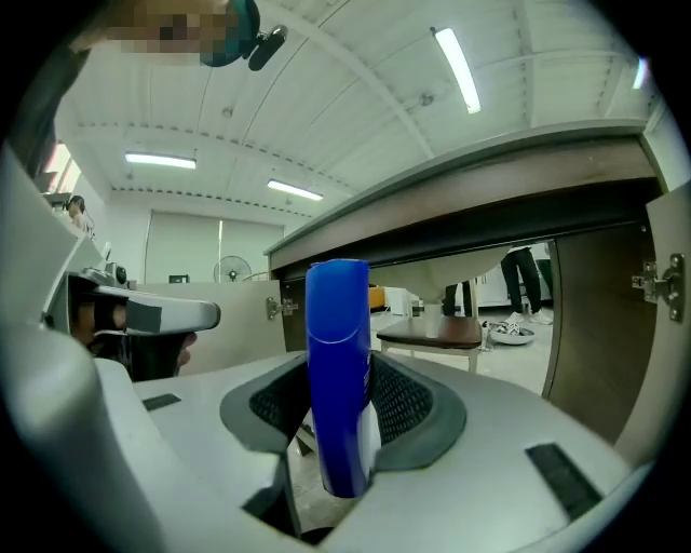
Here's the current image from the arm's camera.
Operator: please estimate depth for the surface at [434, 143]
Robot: about 211.7 cm
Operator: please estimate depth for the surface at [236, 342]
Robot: about 33.2 cm
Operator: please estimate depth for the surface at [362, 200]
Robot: about 21.2 cm
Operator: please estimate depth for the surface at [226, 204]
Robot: about 330.3 cm
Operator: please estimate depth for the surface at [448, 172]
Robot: about 13.8 cm
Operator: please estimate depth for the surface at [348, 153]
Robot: about 244.8 cm
